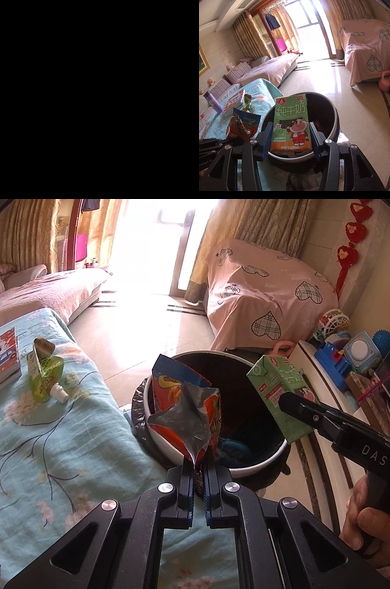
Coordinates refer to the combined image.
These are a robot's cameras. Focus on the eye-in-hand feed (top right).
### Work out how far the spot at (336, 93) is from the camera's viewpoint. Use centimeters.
96.0cm.

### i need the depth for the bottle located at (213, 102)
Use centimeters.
44.8cm.

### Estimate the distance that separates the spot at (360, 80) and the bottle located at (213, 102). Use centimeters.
Roughly 135.1cm.

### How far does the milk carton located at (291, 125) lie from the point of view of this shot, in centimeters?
That's 10.4cm.

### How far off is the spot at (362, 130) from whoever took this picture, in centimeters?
51.8cm, roughly.

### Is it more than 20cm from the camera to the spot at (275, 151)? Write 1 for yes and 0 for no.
0

